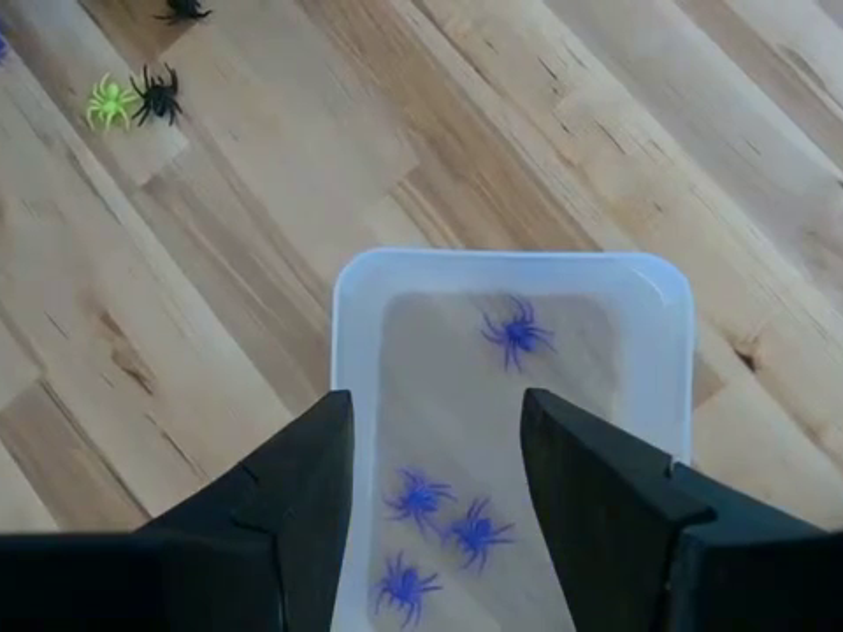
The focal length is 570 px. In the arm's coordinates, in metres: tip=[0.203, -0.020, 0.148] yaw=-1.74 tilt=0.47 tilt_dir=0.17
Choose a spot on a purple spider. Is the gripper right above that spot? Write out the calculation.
Purple spider: at (403, 587)
Spot straight below the gripper: (473, 383)
Error right in the picture ≈ -0.032 m
Error up in the picture ≈ -0.095 m
Picture right, in the arm's axes = (cos(yaw), sin(yaw)) = (cos(-1.74), sin(-1.74)) = (-0.168, -0.986)
Picture up, in the arm's axes = (-sin(yaw), cos(yaw)) = (0.986, -0.168)
Move = error right × picture right + error up × picture up = -0.032 × (-0.168, -0.986) + (-0.095) × (0.986, -0.168) = (-0.088, 0.048) m
Goal = tip + move = (0.203, -0.020) + (-0.088, 0.048) = (0.115, 0.028) m
Length of the move = √((-0.088)² + 0.048²) = 0.100 m
Lined up (within 0.02 m)? 0.100 ≥ 0.02, so no
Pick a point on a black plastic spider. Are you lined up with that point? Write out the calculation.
Black plastic spider: at (160, 104)
Spot straight below the gripper: (473, 383)
Error right in the picture ≈ -0.162 m
Error up in the picture ≈ 0.145 m
Picture right, in the arm's axes = (cos(yaw), sin(yaw)) = (cos(-1.74), sin(-1.74)) = (-0.168, -0.986)
Picture up, in the arm's axes = (-sin(yaw), cos(yaw)) = (0.986, -0.168)
Move = error right × picture right + error up × picture up = -0.162 × (-0.168, -0.986) + 0.145 × (0.986, -0.168) = (0.170, 0.135) m
Goal = tip + move = (0.203, -0.020) + (0.170, 0.135) = (0.373, 0.115) m
Length of the move = √(0.170² + 0.135²) = 0.217 m
Lined up (within 0.02 m)? 0.217 ≥ 0.02, so no
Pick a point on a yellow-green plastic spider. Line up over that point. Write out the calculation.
Yellow-green plastic spider: at (109, 102)
Spot straight below the gripper: (473, 383)
Error right in the picture ≈ -0.190 m
Error up in the picture ≈ 0.147 m
Picture right, in the arm's axes = (cos(yaw), sin(yaw)) = (cos(-1.74), sin(-1.74)) = (-0.168, -0.986)
Picture up, in the arm's axes = (-sin(yaw), cos(yaw)) = (0.986, -0.168)
Move = error right × picture right + error up × picture up = -0.190 × (-0.168, -0.986) + 0.147 × (0.986, -0.168) = (0.177, 0.163) m
Goal = tip + move = (0.203, -0.020) + (0.177, 0.163) = (0.380, 0.143) m
Length of the move = √(0.177² + 0.163²) = 0.241 m
Lined up before moving (within 0.02 m)? 0.241 ≥ 0.02, so no
